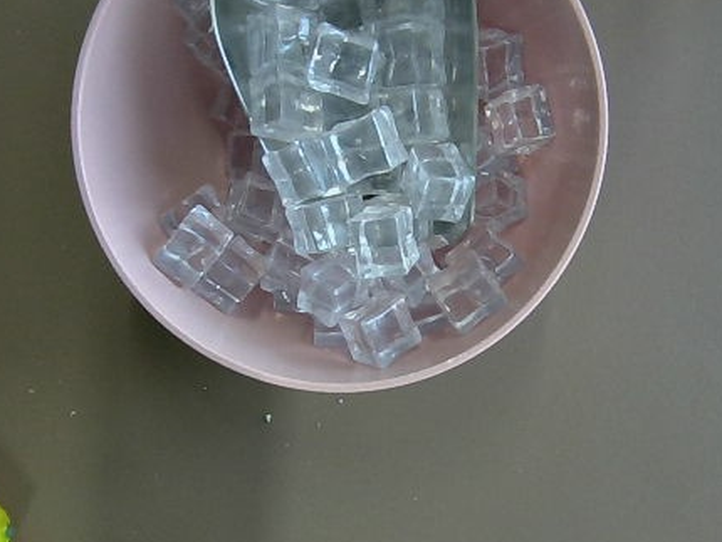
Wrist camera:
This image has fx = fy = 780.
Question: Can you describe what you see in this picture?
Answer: A pink bowl full of clear ice-like cubes sits on a grey-brown surface, with a see-through scoop-like object among the cubes.

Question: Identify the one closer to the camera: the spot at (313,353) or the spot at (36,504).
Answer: the spot at (313,353)

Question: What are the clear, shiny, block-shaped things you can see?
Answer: They look like ice cubes, either real or plastic.

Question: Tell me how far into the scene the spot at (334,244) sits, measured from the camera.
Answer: 12.0in

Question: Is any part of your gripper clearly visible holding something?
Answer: No, not clearly.

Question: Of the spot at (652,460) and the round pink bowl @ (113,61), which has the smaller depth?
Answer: the round pink bowl @ (113,61)

